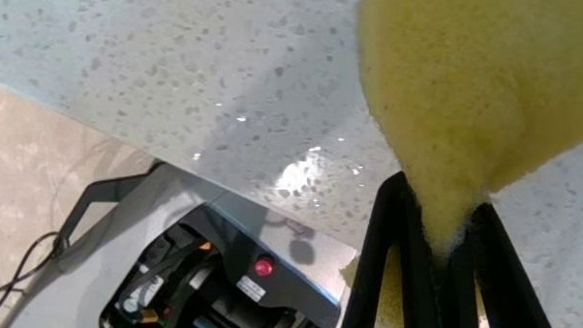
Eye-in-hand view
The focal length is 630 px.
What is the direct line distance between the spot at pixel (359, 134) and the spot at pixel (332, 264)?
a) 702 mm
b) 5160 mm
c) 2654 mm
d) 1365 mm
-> a
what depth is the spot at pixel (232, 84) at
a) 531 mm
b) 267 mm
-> b
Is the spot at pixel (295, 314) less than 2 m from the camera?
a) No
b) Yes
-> b
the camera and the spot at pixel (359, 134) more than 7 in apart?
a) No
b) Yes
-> b
